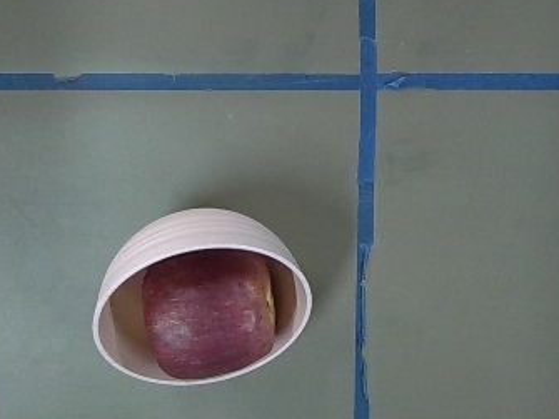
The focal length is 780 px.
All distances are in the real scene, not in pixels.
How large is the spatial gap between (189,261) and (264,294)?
0.149 ft

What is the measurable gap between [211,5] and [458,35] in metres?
0.152

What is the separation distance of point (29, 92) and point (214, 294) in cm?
17.4

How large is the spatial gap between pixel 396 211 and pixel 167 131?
0.151m

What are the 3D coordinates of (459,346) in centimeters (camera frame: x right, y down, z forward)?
(11.6, 8.8, 49.9)

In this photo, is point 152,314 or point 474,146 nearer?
point 152,314

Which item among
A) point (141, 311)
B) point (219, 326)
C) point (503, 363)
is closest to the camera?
point (219, 326)

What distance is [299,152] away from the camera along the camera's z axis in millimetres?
482

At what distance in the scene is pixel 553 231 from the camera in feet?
1.586

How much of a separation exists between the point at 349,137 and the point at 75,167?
0.557 ft

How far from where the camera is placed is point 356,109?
475mm

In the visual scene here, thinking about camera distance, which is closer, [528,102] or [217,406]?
[528,102]

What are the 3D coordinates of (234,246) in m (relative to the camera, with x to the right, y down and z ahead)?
(-0.023, 0.019, 0.412)

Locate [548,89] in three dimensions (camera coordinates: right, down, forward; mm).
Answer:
(167, -74, 468)

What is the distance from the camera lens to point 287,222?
1.608ft

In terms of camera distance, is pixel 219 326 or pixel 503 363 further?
pixel 503 363

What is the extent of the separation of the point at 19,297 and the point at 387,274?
233 millimetres

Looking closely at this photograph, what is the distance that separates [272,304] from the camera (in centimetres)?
46.5

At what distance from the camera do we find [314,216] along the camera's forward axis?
489 mm

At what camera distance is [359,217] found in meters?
0.487

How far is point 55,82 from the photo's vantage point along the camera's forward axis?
18.83 inches

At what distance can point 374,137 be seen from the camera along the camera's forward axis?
1.568ft

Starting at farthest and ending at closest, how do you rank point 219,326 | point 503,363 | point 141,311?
point 503,363
point 141,311
point 219,326
